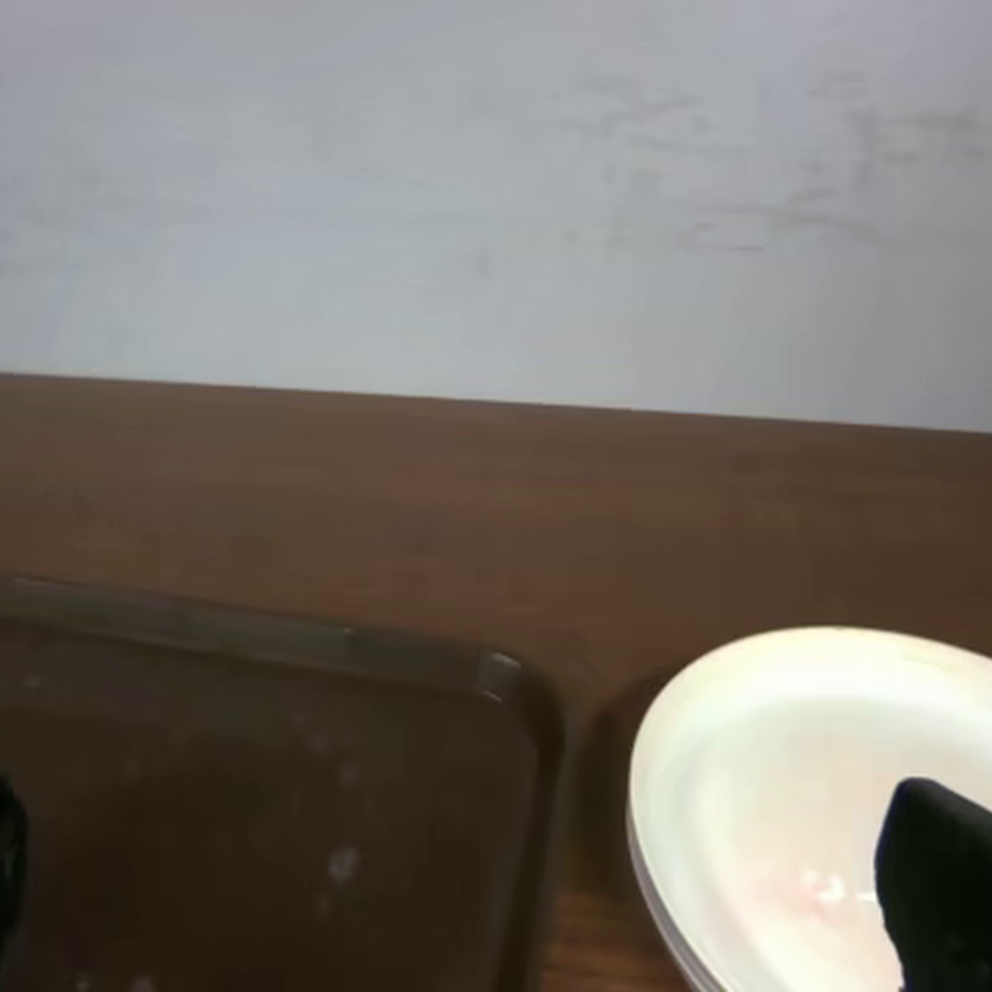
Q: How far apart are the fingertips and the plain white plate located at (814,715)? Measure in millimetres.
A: 289
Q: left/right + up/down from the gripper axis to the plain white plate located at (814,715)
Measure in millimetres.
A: 140 to the right, then 148 down
